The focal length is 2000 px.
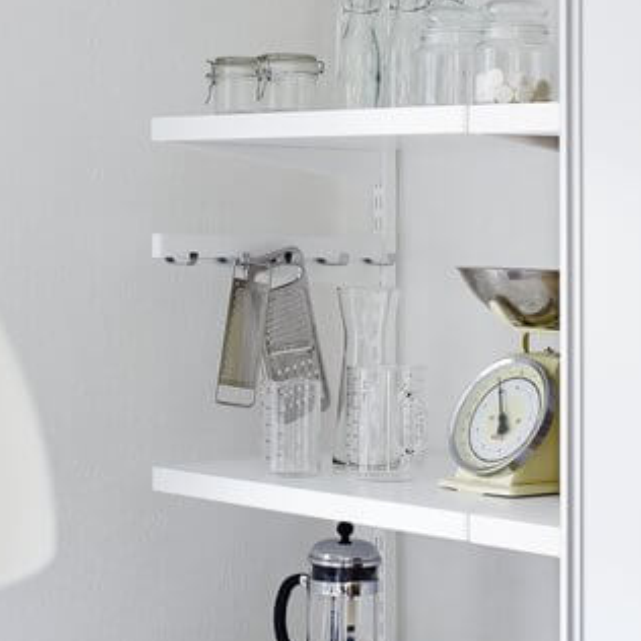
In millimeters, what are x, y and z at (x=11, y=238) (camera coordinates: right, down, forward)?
(-432, -115, 2776)

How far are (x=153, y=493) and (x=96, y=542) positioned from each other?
12 centimetres

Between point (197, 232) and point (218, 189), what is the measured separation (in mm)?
78

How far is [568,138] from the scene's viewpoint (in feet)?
6.89

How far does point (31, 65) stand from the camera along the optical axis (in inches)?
110

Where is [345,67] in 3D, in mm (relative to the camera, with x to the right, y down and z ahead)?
(32, -320, 2538)

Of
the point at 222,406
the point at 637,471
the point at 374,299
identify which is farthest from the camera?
the point at 222,406

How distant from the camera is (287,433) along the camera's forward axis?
260 centimetres

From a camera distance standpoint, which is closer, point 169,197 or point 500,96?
point 500,96

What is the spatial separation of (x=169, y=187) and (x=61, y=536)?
54 centimetres

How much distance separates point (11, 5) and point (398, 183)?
630mm

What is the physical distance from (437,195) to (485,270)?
1.90 ft

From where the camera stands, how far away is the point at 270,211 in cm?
309

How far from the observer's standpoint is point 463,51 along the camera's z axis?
2409 millimetres

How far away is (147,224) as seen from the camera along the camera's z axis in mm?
2933

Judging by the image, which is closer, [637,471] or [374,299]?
[637,471]

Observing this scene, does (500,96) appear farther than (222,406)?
No

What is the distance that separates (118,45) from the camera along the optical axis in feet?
9.50

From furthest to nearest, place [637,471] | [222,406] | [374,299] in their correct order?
[222,406], [374,299], [637,471]

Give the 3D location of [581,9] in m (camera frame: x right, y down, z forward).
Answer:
(0.27, -0.32, 2.10)

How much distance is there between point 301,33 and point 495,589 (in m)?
0.91

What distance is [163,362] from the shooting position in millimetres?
2956

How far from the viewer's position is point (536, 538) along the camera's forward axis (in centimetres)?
217
